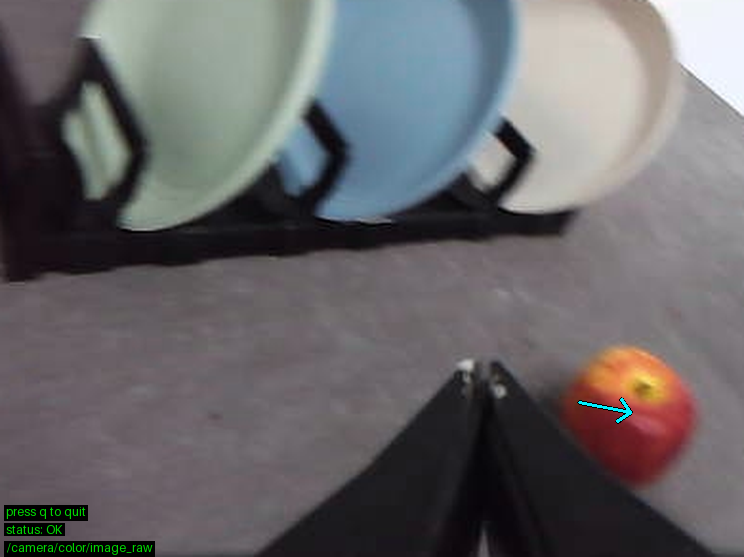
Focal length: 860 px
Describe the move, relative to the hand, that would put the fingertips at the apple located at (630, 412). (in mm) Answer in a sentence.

I'd say 79 mm to the right, 187 mm down and 279 mm forward.

